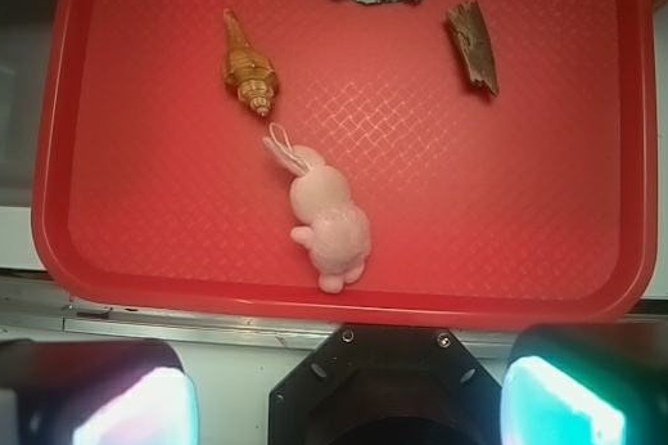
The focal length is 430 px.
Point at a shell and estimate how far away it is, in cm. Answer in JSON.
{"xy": [246, 68], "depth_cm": 25.7}
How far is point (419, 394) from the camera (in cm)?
21.3
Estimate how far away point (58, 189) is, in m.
0.275
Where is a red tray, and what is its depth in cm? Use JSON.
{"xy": [139, 228], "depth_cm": 27.8}
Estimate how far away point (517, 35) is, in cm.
28.4
